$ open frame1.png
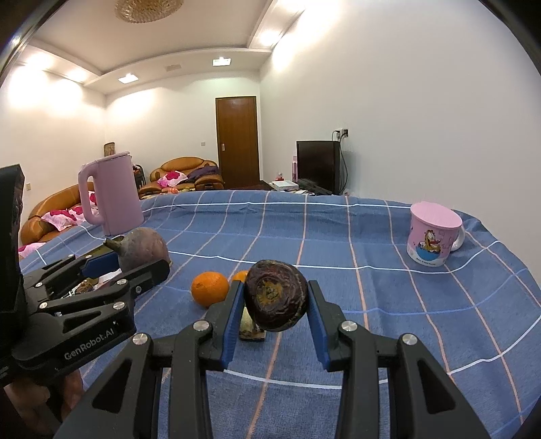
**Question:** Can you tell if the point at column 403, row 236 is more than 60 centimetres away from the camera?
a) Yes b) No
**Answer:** b)

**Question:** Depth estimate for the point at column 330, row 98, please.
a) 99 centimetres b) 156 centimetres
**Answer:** b)

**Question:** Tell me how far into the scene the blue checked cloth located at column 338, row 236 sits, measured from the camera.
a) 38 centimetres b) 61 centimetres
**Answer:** a)

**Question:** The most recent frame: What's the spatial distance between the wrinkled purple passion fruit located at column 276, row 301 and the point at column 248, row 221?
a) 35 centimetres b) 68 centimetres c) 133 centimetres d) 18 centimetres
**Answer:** a)

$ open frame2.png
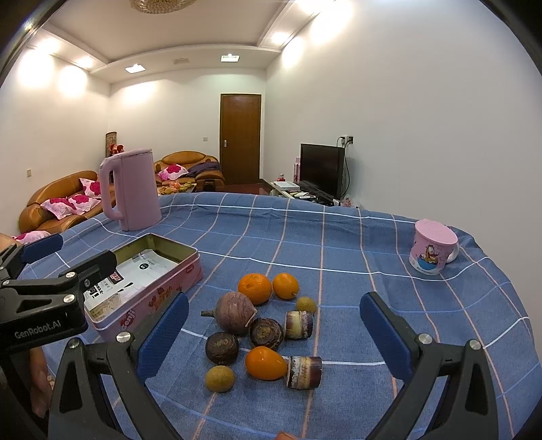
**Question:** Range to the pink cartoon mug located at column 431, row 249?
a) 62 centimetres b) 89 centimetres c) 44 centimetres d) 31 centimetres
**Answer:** d)

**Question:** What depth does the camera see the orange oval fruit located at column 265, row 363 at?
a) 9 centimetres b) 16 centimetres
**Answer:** b)

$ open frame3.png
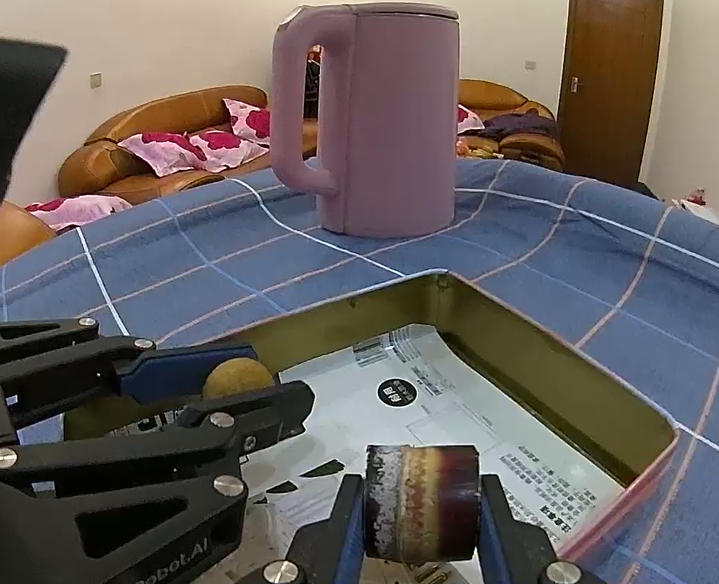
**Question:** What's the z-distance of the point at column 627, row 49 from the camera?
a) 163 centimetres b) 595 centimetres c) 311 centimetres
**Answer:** c)

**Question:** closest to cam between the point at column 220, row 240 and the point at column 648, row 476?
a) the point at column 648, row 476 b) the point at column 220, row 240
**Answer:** a)

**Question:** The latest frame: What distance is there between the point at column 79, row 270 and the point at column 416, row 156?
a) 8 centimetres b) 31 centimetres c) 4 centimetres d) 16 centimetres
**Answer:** b)

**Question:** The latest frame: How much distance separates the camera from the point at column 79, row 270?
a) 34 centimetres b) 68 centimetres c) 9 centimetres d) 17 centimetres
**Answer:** a)

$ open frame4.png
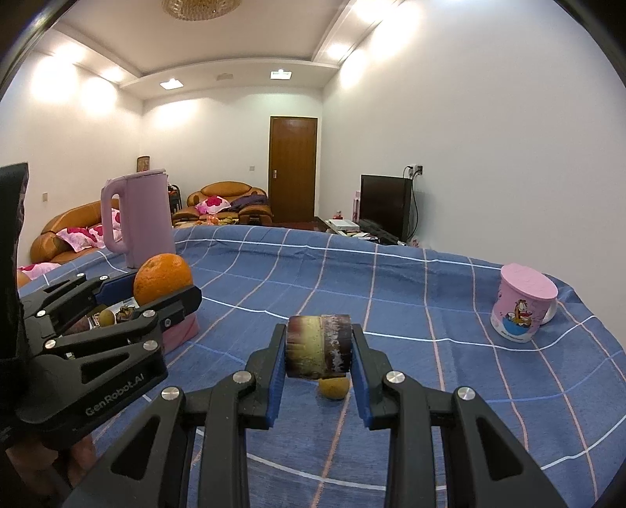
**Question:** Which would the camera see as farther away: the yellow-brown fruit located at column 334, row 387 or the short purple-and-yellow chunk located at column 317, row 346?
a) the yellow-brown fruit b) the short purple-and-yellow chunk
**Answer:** a)

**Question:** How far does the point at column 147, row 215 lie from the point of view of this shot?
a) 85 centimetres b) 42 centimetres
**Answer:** b)

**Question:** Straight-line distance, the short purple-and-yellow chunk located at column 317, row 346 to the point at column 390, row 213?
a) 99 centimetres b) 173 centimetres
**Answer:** b)

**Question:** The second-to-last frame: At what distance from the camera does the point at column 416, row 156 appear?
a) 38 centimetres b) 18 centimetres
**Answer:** a)

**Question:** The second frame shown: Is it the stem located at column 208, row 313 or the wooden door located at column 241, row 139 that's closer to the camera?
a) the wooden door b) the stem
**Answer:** b)

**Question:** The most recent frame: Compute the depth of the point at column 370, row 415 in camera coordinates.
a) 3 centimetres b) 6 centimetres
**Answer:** b)

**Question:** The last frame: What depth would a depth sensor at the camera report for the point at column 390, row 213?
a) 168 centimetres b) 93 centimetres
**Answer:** a)

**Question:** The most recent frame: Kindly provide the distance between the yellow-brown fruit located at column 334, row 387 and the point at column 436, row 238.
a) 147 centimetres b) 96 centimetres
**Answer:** a)

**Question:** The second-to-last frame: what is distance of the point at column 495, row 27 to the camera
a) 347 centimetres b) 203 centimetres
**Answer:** a)

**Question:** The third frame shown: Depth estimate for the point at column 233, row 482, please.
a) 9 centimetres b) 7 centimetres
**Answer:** a)

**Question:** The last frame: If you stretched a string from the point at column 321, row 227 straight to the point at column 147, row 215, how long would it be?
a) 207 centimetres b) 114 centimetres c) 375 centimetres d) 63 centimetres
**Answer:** c)

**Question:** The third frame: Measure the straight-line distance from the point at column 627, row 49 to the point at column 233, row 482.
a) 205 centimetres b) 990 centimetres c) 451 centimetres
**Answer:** c)

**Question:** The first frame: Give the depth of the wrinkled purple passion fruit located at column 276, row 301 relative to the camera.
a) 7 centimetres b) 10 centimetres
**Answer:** b)

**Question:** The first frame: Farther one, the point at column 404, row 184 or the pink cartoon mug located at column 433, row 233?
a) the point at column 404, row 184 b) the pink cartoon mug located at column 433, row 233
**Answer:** a)

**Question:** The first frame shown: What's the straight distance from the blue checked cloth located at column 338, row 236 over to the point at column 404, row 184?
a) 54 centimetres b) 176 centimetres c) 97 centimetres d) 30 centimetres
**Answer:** c)

